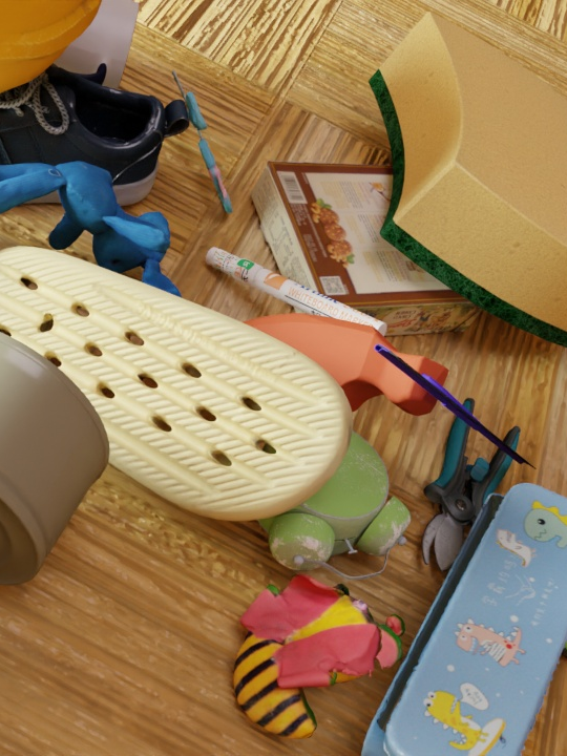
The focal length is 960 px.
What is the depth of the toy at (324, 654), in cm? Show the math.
Endpoints: (238, 653), (401, 653)
Real size ~ 9.2 cm
Size in the image = 401 - 238 = 163 px
Distance = focal length * real size / size in the image = 960 * 9.2 / 163 = 54.2 cm
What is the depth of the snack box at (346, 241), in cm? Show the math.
Endpoints: (266, 165), (478, 312)
Real size ~ 19.9 cm
Size in the image = sqrt((478 - 266)**2 + (312 - 165)**2) = 258 px
Distance = focal length * real size / size in the image = 960 * 19.9 / 258 = 74.0 cm
